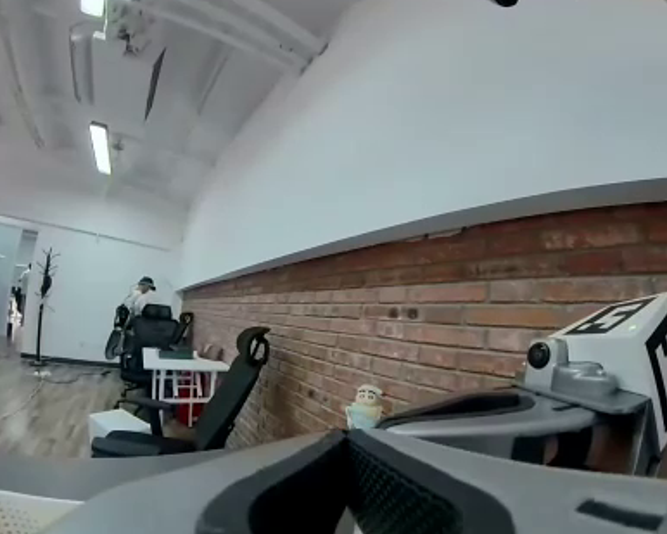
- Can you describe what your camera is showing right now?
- I see a room with a brick and white wall, office chairs, a white table, a person in a cap in the background, and grey and black gripper parts up close.
- Distance, the surface at (223, 175) to the brick wall at (477, 318) (m)?
- 2.801 m
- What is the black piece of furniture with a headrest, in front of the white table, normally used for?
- Sitting on.
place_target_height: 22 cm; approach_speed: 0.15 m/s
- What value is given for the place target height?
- The place target height is 22 cm.
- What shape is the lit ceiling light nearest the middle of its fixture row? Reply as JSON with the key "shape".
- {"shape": "rectangular"}
